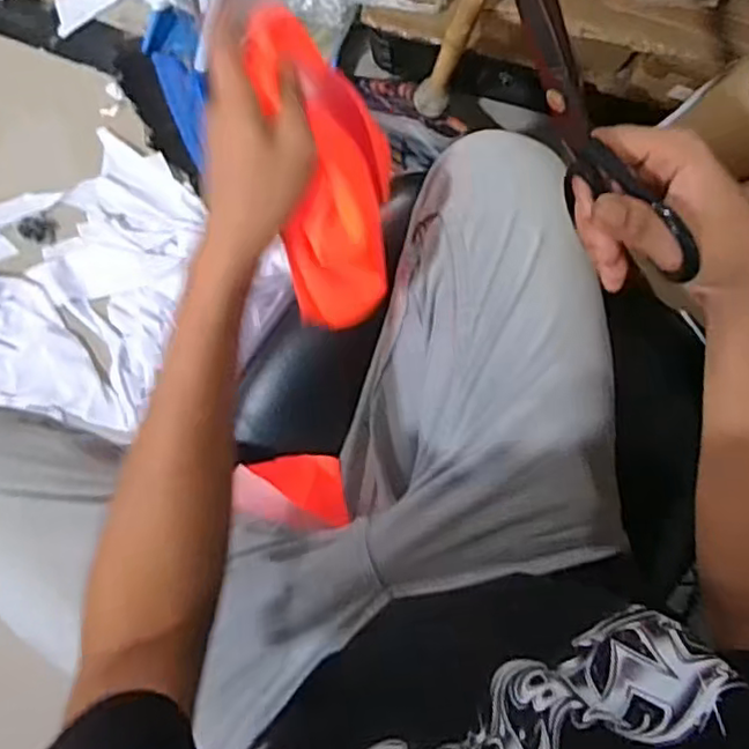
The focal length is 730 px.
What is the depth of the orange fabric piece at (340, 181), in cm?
46.8
